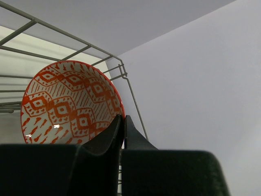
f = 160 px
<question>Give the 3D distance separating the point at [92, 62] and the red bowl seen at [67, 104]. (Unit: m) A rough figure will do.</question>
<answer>about 0.45 meters</answer>
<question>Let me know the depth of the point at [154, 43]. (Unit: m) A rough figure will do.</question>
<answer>about 0.72 meters</answer>
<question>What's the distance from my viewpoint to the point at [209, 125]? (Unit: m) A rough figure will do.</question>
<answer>about 0.67 meters</answer>
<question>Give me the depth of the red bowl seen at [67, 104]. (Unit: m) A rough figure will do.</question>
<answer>about 0.19 meters</answer>
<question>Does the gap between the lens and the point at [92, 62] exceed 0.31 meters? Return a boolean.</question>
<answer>true</answer>
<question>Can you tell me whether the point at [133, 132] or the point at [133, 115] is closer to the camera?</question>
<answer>the point at [133, 132]</answer>
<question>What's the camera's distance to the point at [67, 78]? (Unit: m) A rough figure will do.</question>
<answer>about 0.18 meters</answer>
